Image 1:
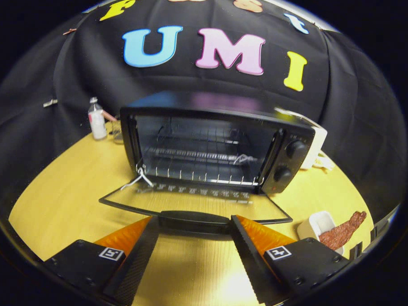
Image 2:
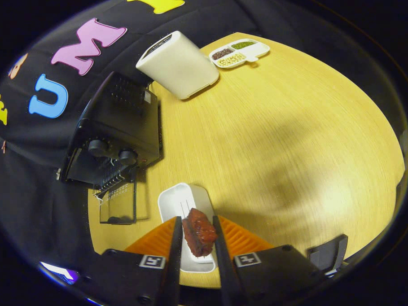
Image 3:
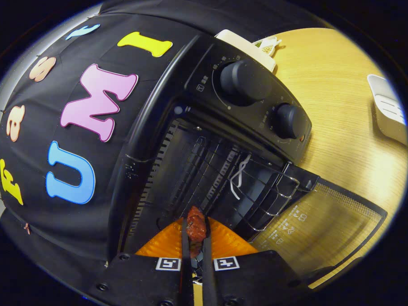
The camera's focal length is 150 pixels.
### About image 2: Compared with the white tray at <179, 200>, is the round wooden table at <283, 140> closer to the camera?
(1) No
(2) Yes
2

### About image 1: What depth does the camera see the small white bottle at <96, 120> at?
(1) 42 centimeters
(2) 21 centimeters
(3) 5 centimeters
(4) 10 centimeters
1

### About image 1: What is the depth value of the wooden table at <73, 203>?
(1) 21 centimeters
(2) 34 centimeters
1

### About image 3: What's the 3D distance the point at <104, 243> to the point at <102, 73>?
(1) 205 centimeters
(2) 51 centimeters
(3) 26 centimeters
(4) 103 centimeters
4

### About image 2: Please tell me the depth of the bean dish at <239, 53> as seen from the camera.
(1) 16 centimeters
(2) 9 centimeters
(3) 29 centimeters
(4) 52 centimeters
3

